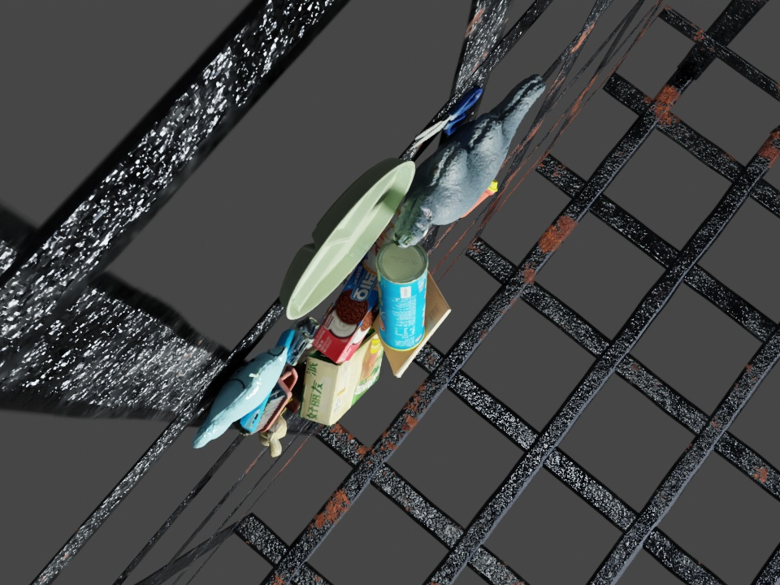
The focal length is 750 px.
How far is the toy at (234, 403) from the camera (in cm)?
92.1
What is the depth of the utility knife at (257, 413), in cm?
98.7
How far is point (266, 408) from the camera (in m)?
1.042
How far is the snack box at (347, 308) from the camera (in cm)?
113.4
